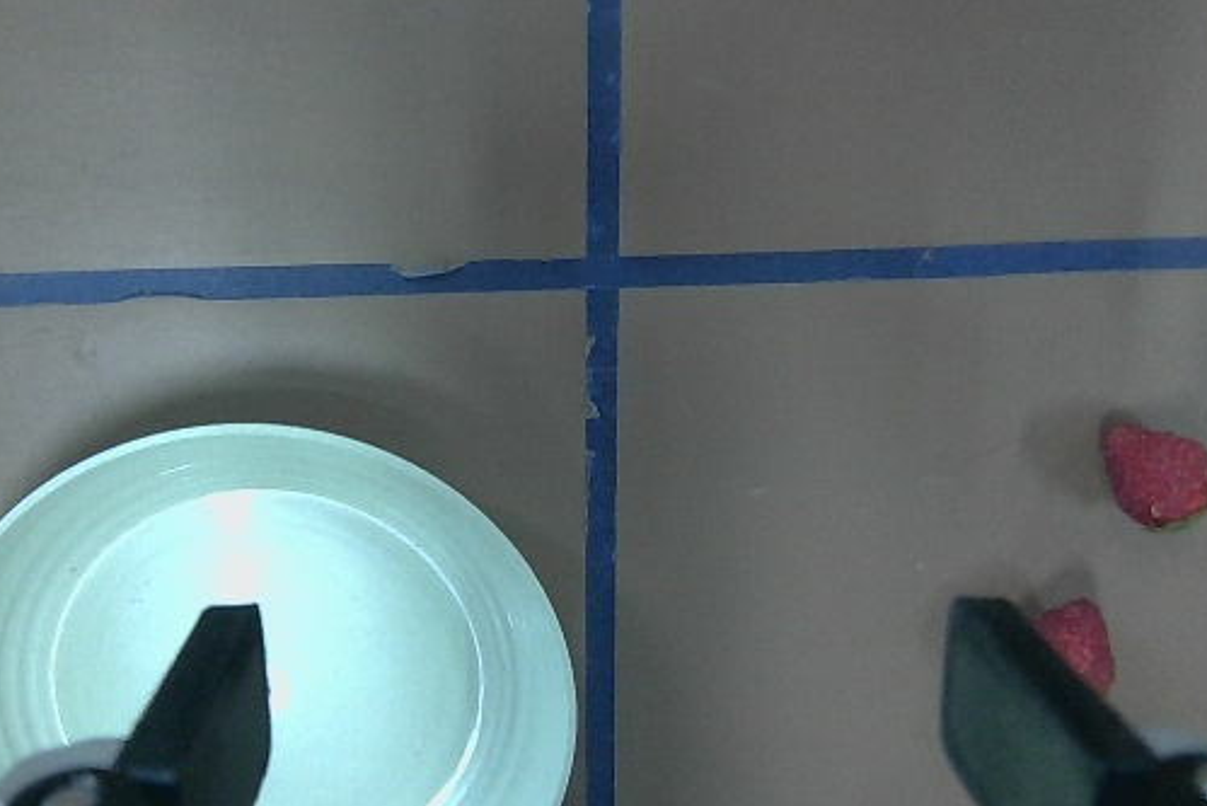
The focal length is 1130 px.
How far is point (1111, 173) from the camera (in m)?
0.345
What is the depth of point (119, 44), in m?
0.319
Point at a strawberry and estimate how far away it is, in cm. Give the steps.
Location: (1167, 480)
Edge pixels: (1152, 432), (1178, 522)
Size in pixels = sqrt((1178 - 1152)^2 + (522 - 432)^2) = 94 px
Real size ≈ 2.9 cm
Distance = focal length * real size / size in pixels = 1130 * 2.9 / 94 = 34.9 cm
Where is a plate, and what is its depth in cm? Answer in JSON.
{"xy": [419, 674], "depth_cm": 36.6}
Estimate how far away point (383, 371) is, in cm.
34.7
